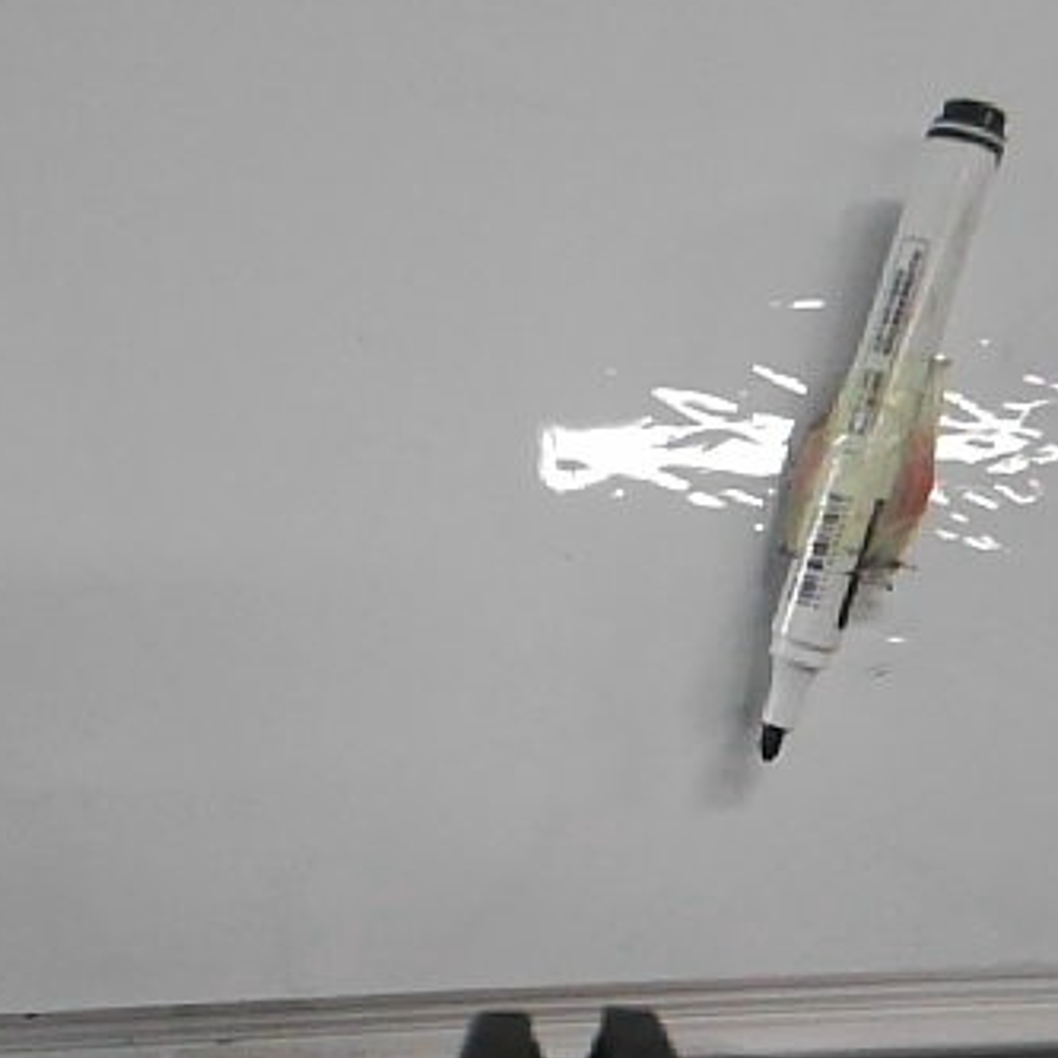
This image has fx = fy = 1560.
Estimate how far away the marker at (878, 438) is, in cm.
30.3
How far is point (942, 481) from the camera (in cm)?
33.9
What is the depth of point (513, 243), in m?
0.33
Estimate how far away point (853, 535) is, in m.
0.31
